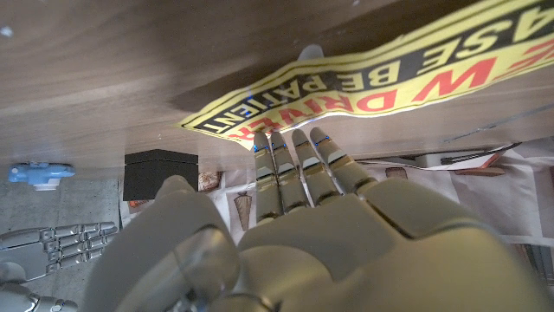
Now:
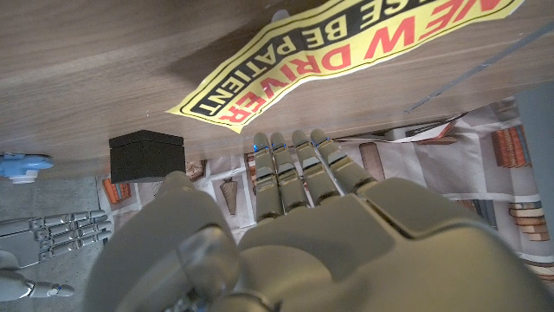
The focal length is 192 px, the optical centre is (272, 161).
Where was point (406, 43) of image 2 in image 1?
[473, 85]
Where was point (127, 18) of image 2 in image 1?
[123, 54]
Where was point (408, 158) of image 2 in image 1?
[443, 188]
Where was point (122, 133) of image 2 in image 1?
[137, 151]
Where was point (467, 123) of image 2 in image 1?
[519, 154]
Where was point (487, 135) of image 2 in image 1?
[544, 169]
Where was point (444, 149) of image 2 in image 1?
[488, 181]
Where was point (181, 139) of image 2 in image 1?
[196, 157]
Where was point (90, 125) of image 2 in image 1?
[104, 144]
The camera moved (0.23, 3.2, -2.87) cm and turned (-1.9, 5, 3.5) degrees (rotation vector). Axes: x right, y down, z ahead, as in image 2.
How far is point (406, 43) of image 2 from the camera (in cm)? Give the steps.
In image 1: (473, 85)
Lens distortion: small, but non-square pixels can throw off triangulation
Depth by eye: about 15.9 cm
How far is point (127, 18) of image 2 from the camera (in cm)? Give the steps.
In image 1: (123, 54)
Lens distortion: small, but non-square pixels can throw off triangulation
Depth by eye: about 11.5 cm
